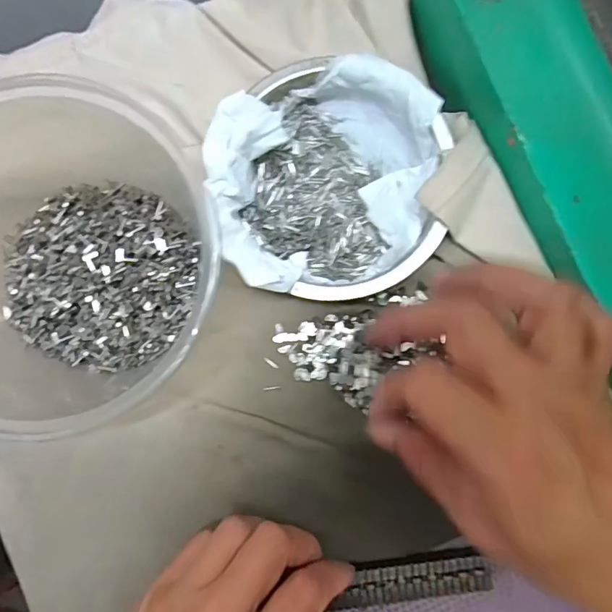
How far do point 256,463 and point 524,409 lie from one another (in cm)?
14.4

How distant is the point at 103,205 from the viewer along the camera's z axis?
0.813 feet

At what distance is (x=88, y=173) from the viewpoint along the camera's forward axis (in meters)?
0.244

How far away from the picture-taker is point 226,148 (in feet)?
0.762

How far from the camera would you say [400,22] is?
250 mm

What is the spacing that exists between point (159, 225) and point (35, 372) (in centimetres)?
10.1

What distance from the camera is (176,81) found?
0.869ft

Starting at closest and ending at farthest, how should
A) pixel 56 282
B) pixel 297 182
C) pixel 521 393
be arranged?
1. pixel 521 393
2. pixel 56 282
3. pixel 297 182

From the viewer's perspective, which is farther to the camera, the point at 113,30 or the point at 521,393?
the point at 113,30

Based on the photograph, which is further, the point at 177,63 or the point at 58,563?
the point at 177,63

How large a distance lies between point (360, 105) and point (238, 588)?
0.798 ft

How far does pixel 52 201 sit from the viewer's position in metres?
0.246

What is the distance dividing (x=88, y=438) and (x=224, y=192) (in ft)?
0.472

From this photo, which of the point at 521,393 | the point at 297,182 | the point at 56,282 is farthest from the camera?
the point at 297,182

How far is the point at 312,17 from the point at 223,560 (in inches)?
10.93

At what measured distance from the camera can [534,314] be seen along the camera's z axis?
6.29 inches

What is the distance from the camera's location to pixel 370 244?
0.255 m

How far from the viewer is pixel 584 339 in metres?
0.163

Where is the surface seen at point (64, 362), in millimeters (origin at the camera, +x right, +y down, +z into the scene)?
(-128, 30, 245)

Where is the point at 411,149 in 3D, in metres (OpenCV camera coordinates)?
(0.058, -0.085, 0.252)

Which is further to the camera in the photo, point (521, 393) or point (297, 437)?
point (297, 437)

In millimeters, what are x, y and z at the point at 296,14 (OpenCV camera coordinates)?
(-5, -160, 255)

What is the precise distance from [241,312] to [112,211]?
0.284 feet
